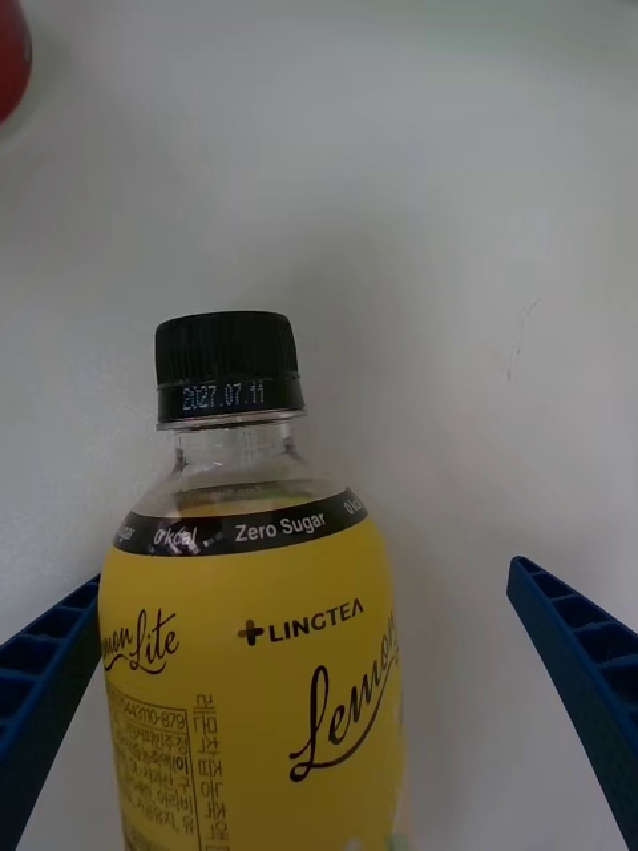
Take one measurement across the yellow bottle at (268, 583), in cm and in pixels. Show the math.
Actual size ≈ 5.7 cm
Edges: (100, 595), (389, 575)
Size in the image = √((389 - 100)² + (595 - 575)²) = 290 px
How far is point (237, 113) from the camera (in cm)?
14.6
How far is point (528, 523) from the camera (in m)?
0.17
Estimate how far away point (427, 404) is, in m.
0.16
